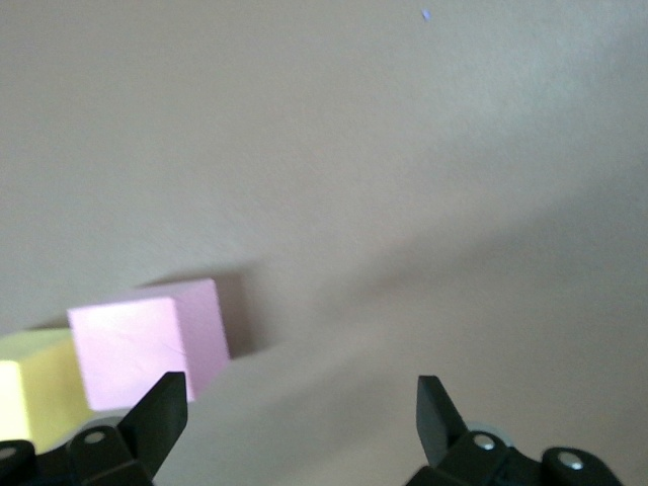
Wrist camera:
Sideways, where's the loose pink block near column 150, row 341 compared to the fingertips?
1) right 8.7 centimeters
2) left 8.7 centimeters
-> 2) left 8.7 centimeters
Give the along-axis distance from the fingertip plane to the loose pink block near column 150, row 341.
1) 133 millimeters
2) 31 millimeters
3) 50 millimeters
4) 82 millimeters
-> 3) 50 millimeters
